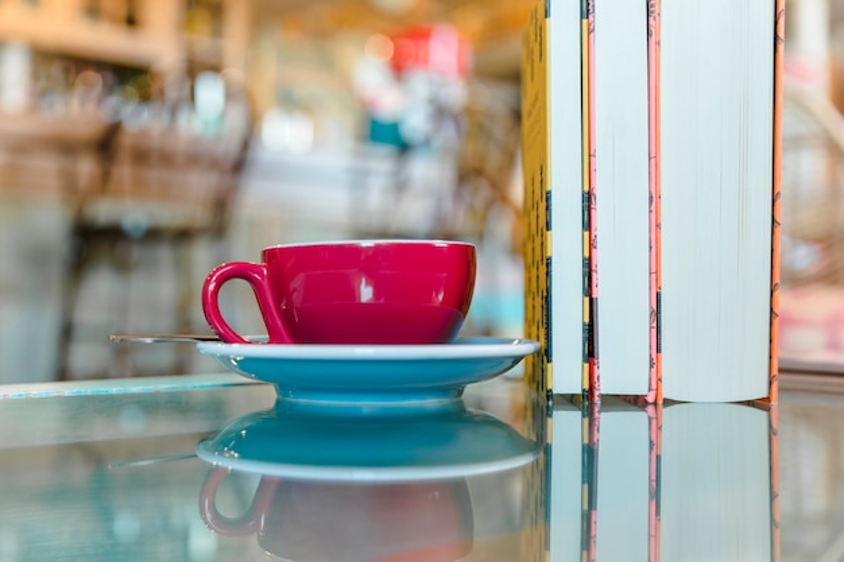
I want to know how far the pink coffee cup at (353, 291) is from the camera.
61.5 centimeters

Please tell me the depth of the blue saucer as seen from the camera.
55.8 centimeters

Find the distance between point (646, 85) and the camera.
64.1 centimeters

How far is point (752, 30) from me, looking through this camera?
63.3 centimeters

